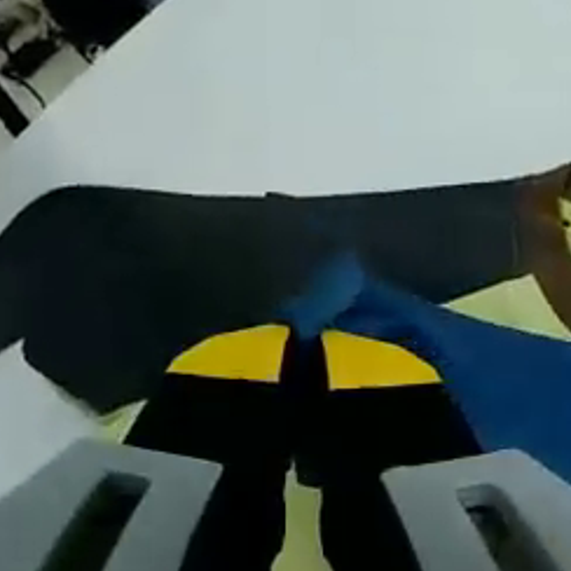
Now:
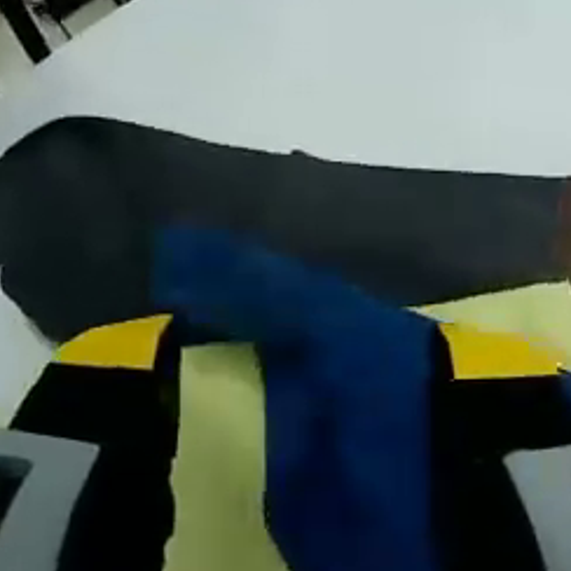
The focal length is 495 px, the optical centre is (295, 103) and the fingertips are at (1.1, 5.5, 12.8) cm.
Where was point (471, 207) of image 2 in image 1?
[436, 220]
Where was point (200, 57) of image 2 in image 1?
[170, 112]
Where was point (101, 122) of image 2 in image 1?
[89, 191]
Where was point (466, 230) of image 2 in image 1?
[435, 242]
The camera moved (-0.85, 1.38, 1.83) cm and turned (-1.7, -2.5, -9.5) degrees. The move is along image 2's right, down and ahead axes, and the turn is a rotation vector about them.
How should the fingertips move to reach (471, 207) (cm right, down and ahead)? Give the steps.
Same point in image 1: (436, 220)
Lens distortion: too large to triangulate
Estimated depth ≈ 18.5 cm
Right of the camera ≈ 7.0 cm
Down from the camera ≈ 4.1 cm
From the fingertips = (right, down, depth) - fingertips = (7.0, 4.1, 18.5) - (1.1, 5.5, 12.8) = (5.9, -1.4, 5.7) cm
If I closed now, would that point be between the fingertips? no
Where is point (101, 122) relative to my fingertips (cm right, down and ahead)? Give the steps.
Same point in image 1: (89, 191)
Lens distortion: too large to triangulate
Estimated depth ≈ 28.6 cm
Right of the camera ≈ -11.8 cm
Down from the camera ≈ 1.2 cm
From the fingertips = (right, down, depth) - fingertips = (-11.8, 1.2, 28.6) - (1.1, 5.5, 12.8) = (-12.9, -4.3, 15.8) cm
If I closed now, would that point be between the fingertips? no
